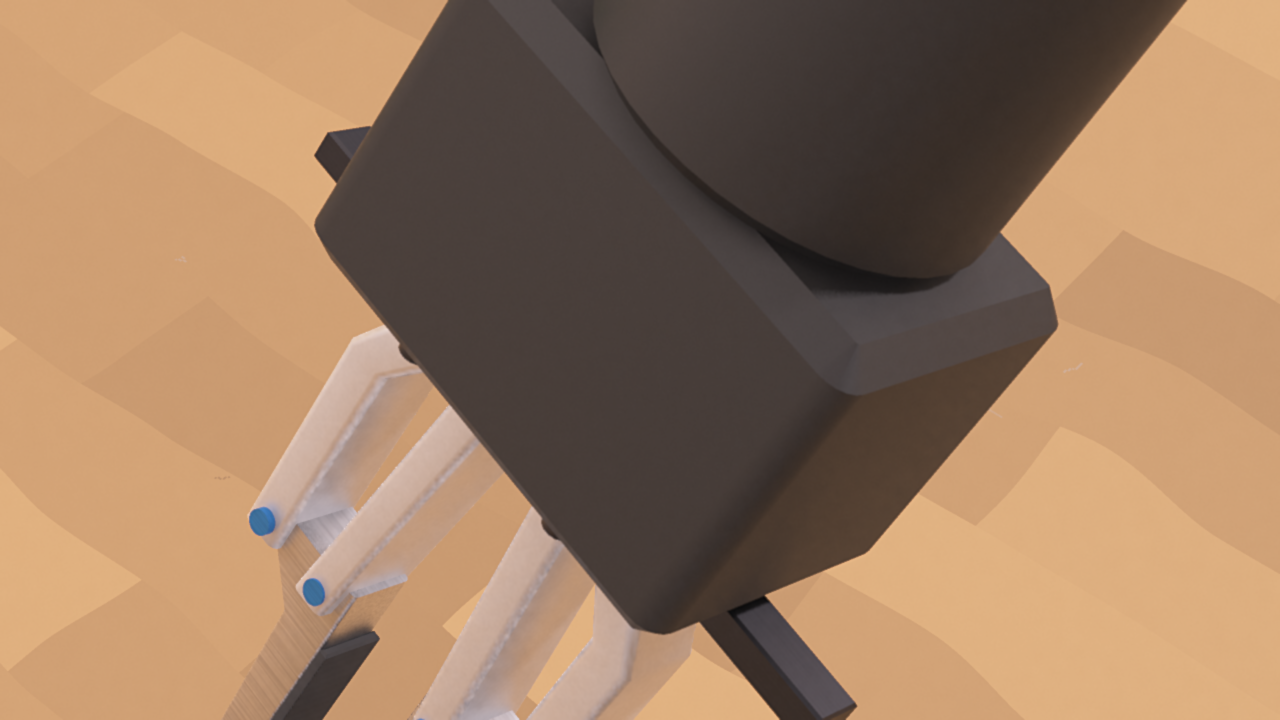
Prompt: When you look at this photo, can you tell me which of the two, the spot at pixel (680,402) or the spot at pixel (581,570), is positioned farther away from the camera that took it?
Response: The spot at pixel (581,570) is further.

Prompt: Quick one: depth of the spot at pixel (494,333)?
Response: Somewhere near 37.0 cm.

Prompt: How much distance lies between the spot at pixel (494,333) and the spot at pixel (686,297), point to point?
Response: I'd say 3.4 cm.

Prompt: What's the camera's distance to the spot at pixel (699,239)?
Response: 34.5 cm or so.

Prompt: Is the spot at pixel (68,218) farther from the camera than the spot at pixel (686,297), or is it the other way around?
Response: The farther one is the spot at pixel (68,218).

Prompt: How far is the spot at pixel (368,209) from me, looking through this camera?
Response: Approximately 38.0 cm.

